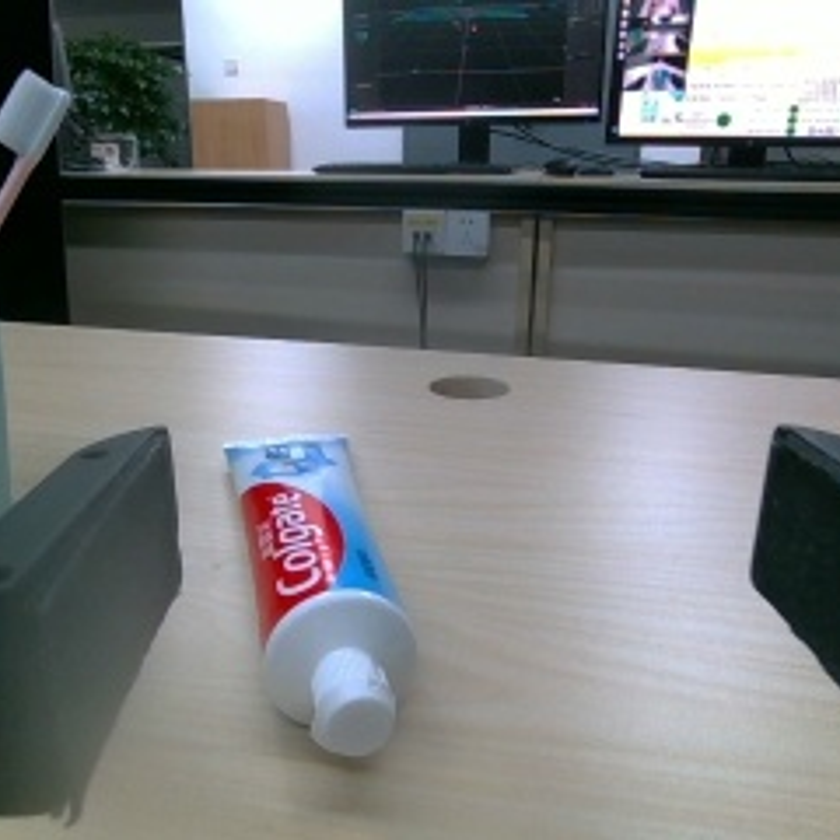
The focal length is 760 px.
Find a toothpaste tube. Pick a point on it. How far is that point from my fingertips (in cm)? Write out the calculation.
Where the fingertips would meet: at (461, 463), depth ≈ 11.2 cm
Toothpaste tube: at (334, 621), depth ≈ 17.9 cm
Ahead = object depth - fingertip depth = 17.9 - 11.2 = 6.7 cm
Right of the fingertips ≈ -2.5 cm
Down from the fingertips ≈ 4.1 cm
Distance = √(ahead² + right² + down²) = √(6.7² + (-2.5)² + 4.1²) = 8.2 cm
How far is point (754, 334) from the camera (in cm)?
143.9
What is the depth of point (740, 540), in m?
0.284
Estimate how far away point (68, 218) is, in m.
1.649
